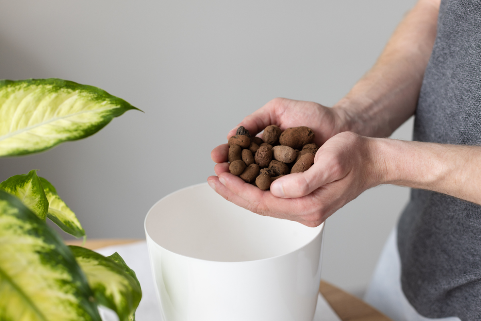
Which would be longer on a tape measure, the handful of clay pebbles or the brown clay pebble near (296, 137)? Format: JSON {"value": "handful of clay pebbles"}
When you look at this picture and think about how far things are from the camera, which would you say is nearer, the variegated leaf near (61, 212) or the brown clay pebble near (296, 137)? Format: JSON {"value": "variegated leaf"}
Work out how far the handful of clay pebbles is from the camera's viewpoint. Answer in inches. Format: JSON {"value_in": 17.9}
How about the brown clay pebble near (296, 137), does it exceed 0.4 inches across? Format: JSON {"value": true}
